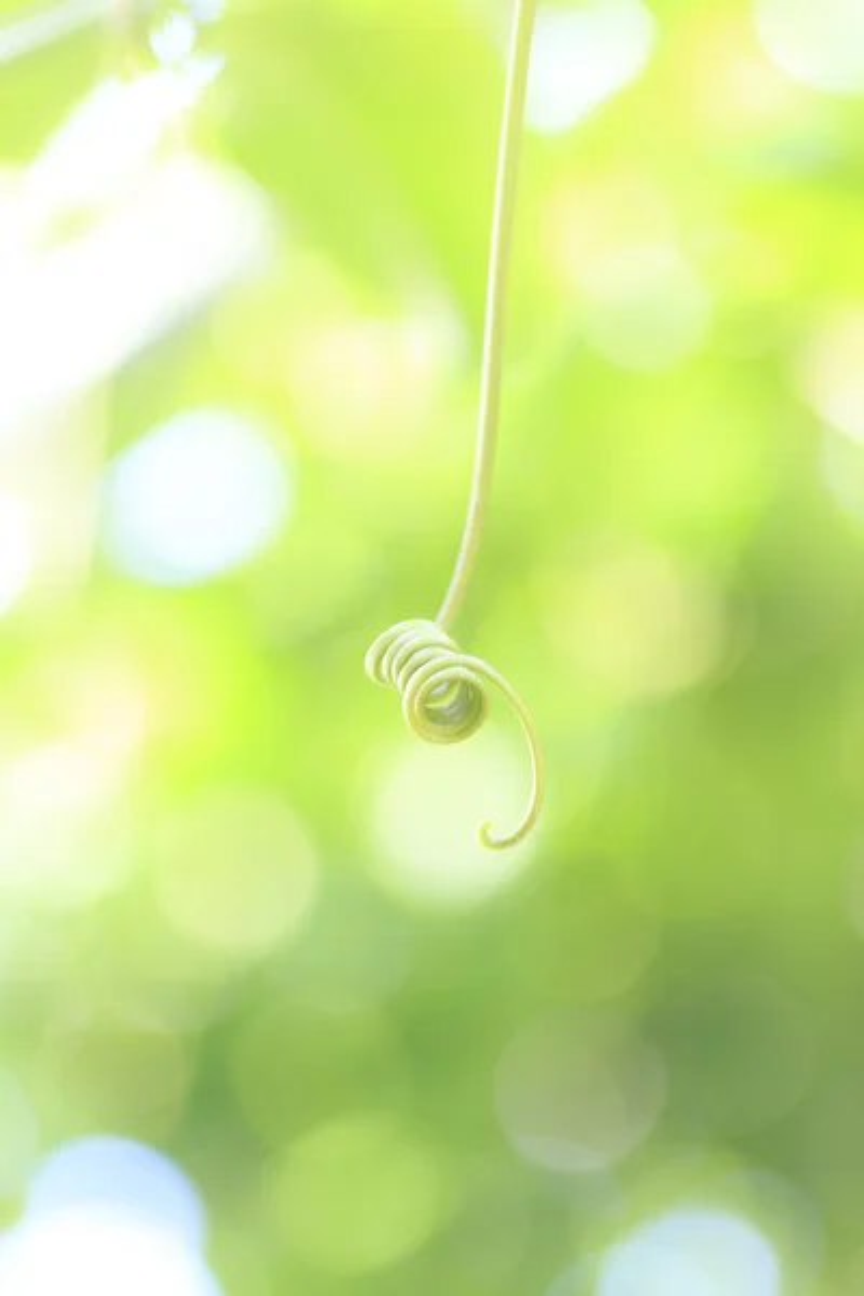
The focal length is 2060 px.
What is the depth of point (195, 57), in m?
0.300
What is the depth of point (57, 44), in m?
0.286
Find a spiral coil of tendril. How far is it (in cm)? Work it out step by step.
Pixel: (450, 698)
Opposite edges: (392, 627), (536, 819)
Size in pixels = sqrt((536 - 392)^2 + (819 - 627)^2) = 240 px
Physical size ≈ 2.4 cm
Distance = focal length * physical size / size in pixels = 2060 * 2.4 / 240 = 20.6 cm
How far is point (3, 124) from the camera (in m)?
0.289
